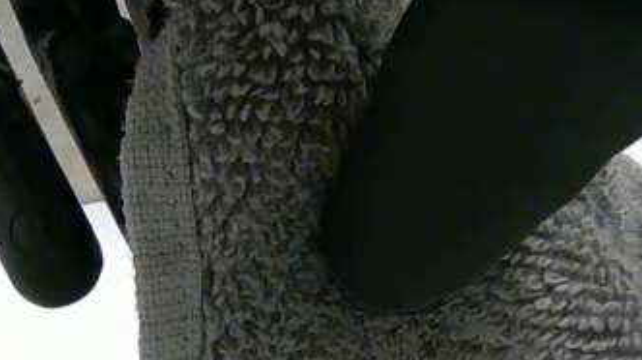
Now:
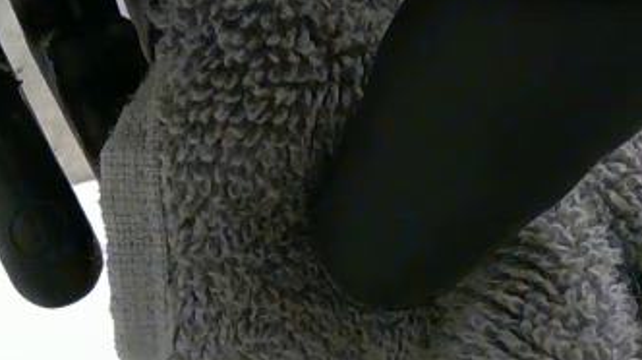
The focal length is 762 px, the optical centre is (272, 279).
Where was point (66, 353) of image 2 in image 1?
[51, 356]
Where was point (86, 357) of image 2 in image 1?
out of view
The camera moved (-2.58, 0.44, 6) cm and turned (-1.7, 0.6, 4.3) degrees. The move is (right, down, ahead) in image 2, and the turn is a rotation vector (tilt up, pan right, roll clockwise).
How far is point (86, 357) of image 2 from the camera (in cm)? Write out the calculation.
In image 1: out of view, so can't triangulate
Depth ≈ 33.3 cm
